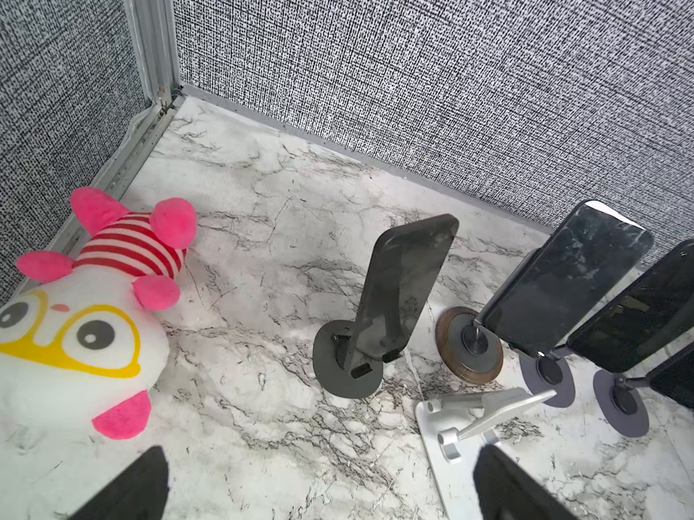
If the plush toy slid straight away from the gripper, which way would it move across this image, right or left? Left
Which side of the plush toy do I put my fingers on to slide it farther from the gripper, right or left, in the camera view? Right
